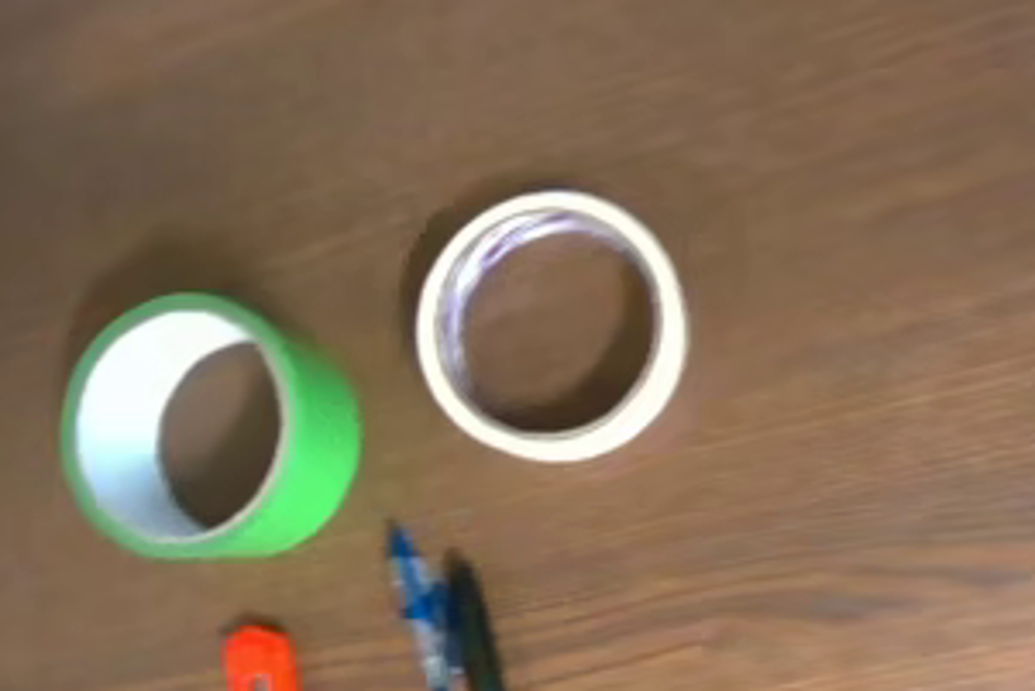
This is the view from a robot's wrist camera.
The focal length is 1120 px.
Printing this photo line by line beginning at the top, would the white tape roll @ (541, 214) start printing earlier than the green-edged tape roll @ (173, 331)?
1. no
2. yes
2
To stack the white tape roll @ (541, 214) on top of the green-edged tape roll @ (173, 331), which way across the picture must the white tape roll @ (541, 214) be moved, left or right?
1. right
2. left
2
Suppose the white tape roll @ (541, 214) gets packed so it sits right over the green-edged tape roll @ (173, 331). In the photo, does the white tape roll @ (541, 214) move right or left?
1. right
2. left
2
